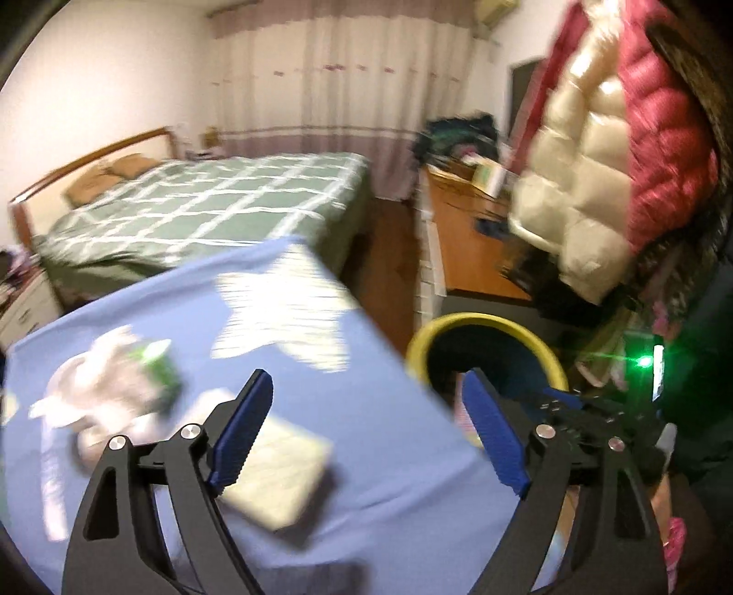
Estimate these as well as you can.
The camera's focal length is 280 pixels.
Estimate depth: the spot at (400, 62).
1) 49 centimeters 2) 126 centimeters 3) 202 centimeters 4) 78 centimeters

3) 202 centimeters

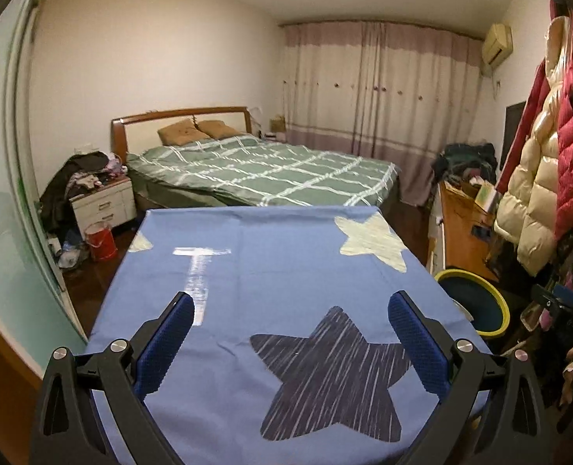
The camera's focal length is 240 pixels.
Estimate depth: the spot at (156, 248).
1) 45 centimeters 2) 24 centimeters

1) 45 centimeters

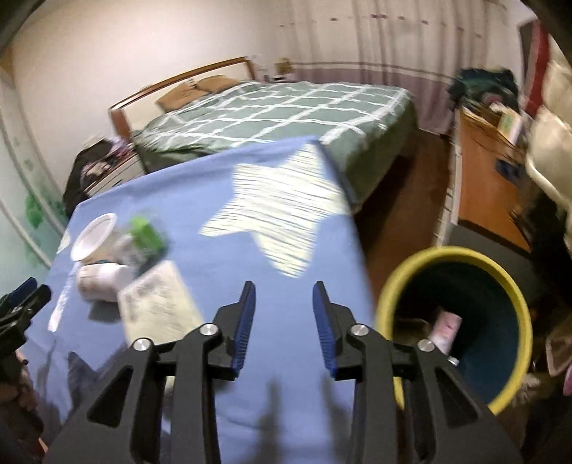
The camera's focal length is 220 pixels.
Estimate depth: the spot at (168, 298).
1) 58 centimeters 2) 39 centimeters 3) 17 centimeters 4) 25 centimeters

3) 17 centimeters

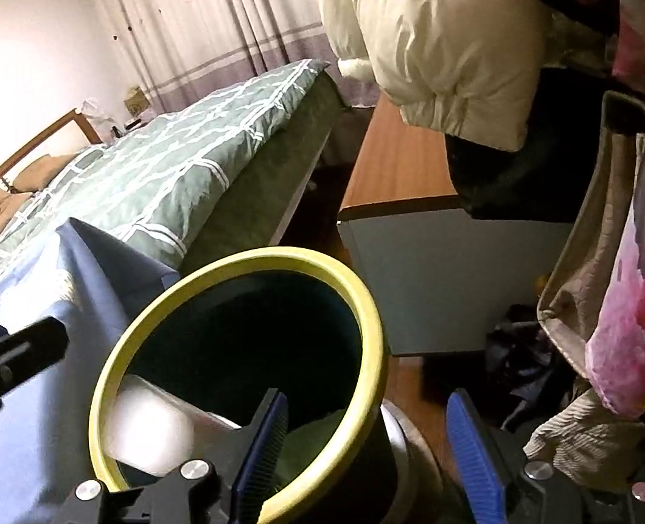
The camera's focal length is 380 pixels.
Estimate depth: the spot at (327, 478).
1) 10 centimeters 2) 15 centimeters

2) 15 centimeters

